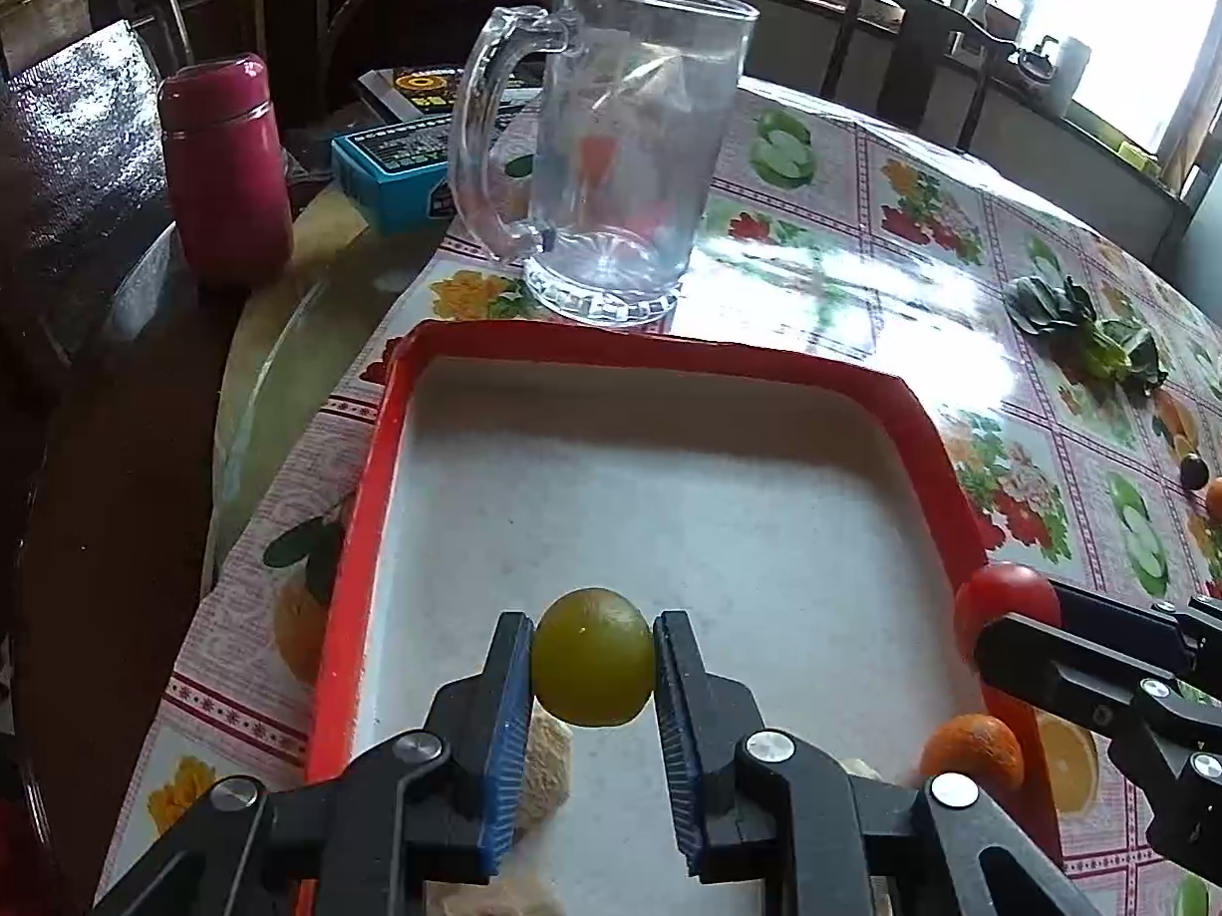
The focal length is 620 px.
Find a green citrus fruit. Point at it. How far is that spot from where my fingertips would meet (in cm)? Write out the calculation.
Where the fingertips would meet: pixel (588, 631), depth ≈ 13.1 cm
Green citrus fruit: pixel (590, 643), depth ≈ 11.0 cm
Ahead = object depth - fingertip depth = 11.0 - 13.1 = -2.1 cm
Right of the fingertips ≈ 0.0 cm
Down from the fingertips ≈ -0.3 cm
Straight-line distance = sqrt(ahead^2 + right^2 + down^2) = sqrt((-2.1)^2 + 0.0^2 + (-0.3)^2) = 2.1 cm
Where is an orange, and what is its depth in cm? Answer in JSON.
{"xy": [978, 747], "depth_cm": 14.0}
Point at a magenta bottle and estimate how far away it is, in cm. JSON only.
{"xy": [219, 126], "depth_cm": 23.6}
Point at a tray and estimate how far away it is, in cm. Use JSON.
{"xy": [783, 498], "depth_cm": 22.4}
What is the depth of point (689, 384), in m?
0.237
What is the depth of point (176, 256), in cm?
33.2
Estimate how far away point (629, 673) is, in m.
0.110
